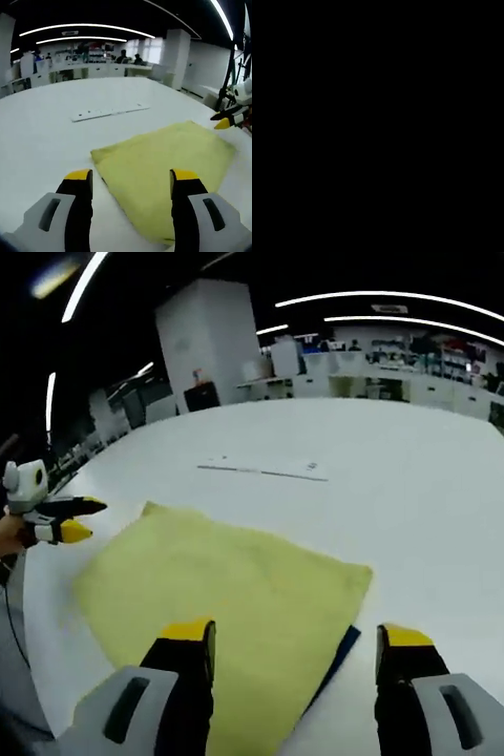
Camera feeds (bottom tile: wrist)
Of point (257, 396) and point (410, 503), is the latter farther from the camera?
No
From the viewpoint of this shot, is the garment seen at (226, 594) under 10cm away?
No
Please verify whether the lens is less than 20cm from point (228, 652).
Yes
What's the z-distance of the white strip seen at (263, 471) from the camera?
38cm
